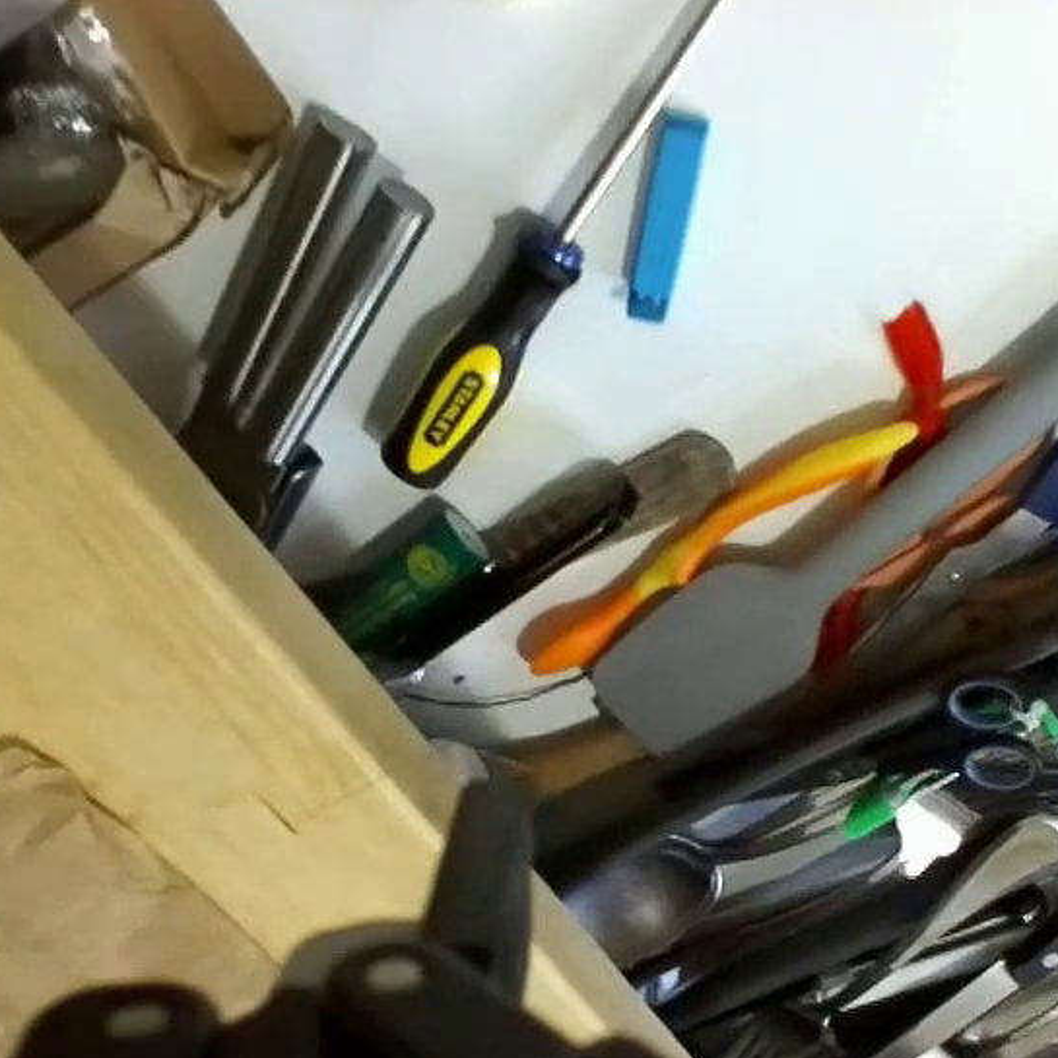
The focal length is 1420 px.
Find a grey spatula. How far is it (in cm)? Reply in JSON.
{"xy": [717, 649], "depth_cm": 50.3}
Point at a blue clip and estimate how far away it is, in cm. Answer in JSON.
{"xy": [666, 208], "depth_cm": 43.0}
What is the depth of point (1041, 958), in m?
0.555
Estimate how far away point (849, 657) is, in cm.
50.1
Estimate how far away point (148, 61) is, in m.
0.401
